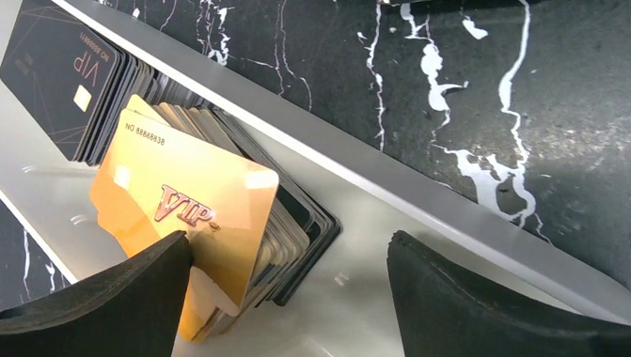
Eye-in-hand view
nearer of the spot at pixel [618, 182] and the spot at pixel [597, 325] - The spot at pixel [597, 325].
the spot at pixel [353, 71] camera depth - 190 millimeters.
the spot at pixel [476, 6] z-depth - 165 millimeters.
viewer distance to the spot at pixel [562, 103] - 151 millimeters.
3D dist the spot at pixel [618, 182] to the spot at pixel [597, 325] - 99 millimeters.
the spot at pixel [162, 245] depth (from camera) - 123 millimeters.
